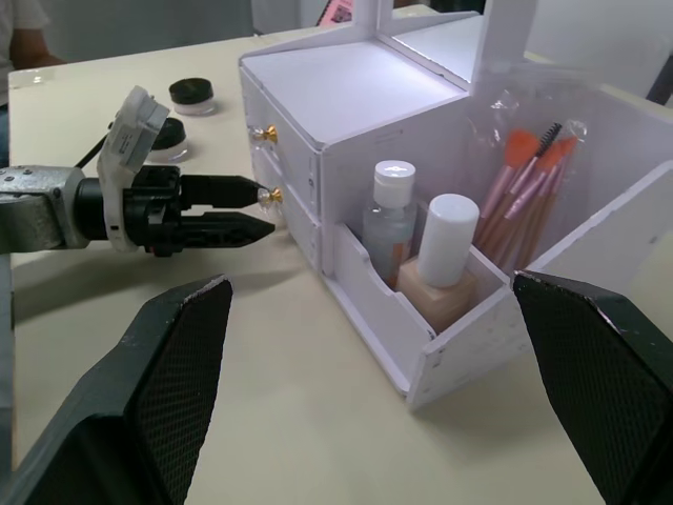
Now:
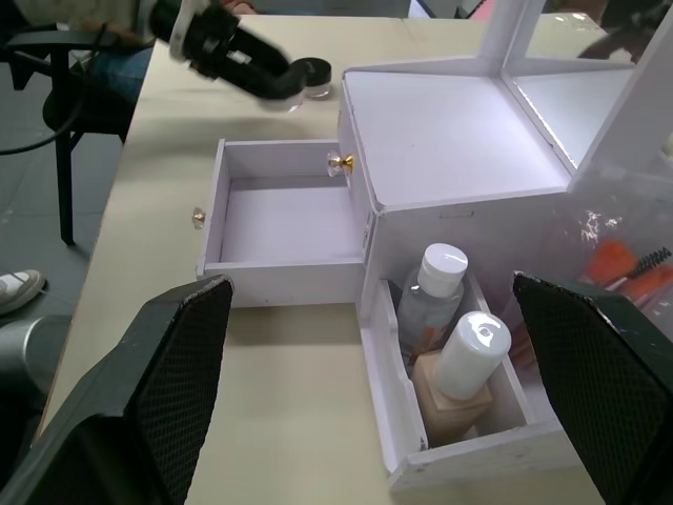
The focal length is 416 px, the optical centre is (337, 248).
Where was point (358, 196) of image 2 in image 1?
[291, 156]
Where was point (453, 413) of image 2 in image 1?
[447, 301]
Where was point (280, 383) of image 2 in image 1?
[270, 358]
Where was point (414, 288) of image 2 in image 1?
[375, 211]
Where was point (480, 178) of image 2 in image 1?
[396, 106]
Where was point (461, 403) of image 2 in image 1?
[450, 289]
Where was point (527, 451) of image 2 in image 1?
[517, 313]
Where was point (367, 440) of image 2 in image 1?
[373, 377]
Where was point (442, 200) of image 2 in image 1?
[373, 125]
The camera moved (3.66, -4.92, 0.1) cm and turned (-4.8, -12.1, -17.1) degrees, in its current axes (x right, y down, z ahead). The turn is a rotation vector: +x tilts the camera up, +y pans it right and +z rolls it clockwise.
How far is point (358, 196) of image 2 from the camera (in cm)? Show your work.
Same point in image 1: (291, 156)
Lens distortion: small
Without the rotation = (291, 156) rotated by (4.8, 12.1, 17.1) degrees = (413, 122)
Shift in y = 122 - 196 = -74 px
Pixels from centre = 122 - 248 = -126 px
Depth = (focal length × move down - pixels from centre × move ahead) / shift = (416 × (-4.92) - (-126) × 0.1) / (-74) = (-2046.72 - (-12.6)) / (-74) = -2034.12 / (-74) = 27.5 cm
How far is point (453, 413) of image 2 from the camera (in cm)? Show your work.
Same point in image 1: (447, 301)
Lens distortion: small
Without the rotation = (447, 301) rotated by (4.8, 12.1, 17.1) degrees = (528, 315)
Shift in y = 315 - 413 = -98 px
Pixels from centre = 315 - 248 = 67 px
Depth = (focal length × move down - pixels from centre × move ahead) / shift = (416 × (-4.92) - 67 × 0.1) / (-98) = (-2046.72 - 6.7) / (-98) = -2053.42 / (-98) = 21.0 cm
